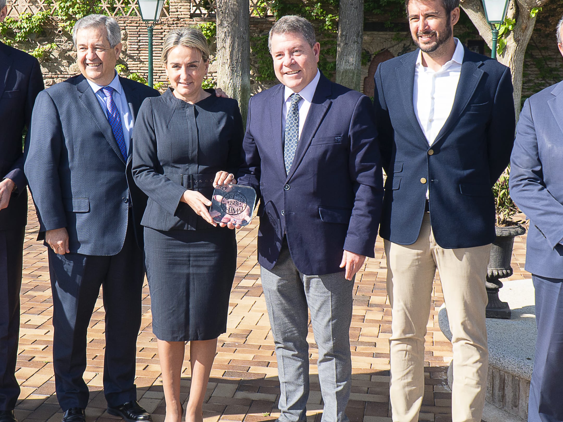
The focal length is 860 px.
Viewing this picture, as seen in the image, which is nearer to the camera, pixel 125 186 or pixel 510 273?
pixel 125 186

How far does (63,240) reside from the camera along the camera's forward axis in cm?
377

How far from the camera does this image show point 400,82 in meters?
3.66

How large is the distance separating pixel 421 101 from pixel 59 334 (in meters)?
1.92

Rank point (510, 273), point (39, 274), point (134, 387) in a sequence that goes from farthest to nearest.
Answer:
point (39, 274) → point (510, 273) → point (134, 387)

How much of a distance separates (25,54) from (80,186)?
2.34 feet

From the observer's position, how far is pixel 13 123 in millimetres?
3836

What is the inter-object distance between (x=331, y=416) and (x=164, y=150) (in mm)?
1340

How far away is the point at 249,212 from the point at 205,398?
3.84 feet

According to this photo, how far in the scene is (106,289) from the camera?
13.0 feet

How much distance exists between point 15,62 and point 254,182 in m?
1.26

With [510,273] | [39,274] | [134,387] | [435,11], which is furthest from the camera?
[39,274]

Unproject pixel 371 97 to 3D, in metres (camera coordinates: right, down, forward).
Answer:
(0.39, -0.50, 3.87)

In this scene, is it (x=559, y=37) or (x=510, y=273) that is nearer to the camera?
(x=559, y=37)

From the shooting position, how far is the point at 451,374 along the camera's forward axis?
3.99 metres

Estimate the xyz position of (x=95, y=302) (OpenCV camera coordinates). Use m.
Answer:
(-0.99, 0.49, 4.48)

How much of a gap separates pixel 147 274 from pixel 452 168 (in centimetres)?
149

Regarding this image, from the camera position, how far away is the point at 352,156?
360 centimetres

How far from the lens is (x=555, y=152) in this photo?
3.51 metres

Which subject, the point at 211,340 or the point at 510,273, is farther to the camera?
the point at 510,273

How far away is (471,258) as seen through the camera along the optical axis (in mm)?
3600

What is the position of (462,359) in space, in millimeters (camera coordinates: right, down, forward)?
(742, 619, 3687)

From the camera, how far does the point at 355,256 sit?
3534 mm
